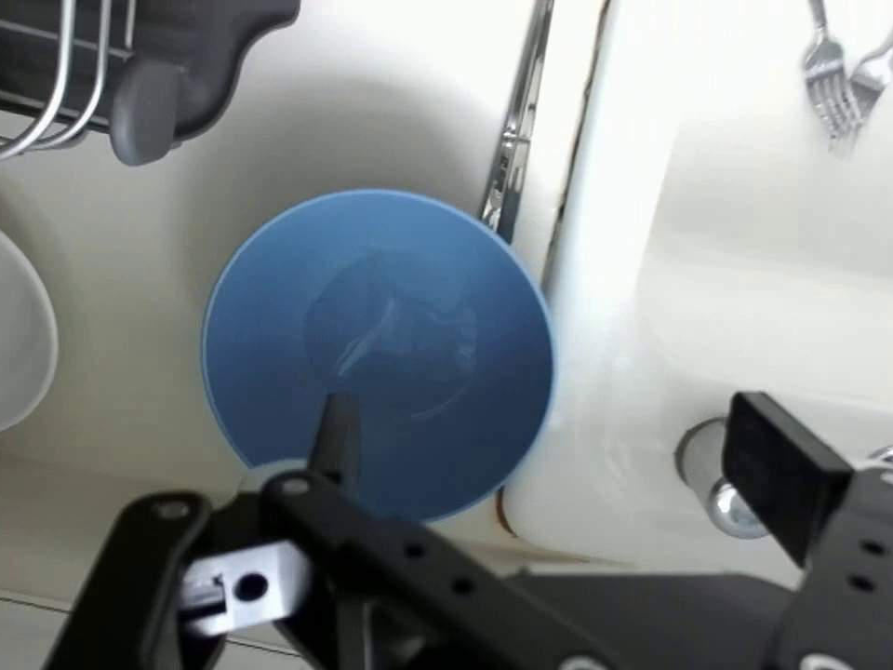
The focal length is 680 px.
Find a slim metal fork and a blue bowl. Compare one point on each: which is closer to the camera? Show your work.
Slim metal fork: pixel (827, 69), depth ≈ 48.2 cm
Blue bowl: pixel (431, 457), depth ≈ 37.3 cm
Compare the depths: 37.3 < 48.2
Closer: blue bowl
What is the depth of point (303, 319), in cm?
37.8
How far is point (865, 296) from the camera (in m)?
0.513
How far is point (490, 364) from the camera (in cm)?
36.9
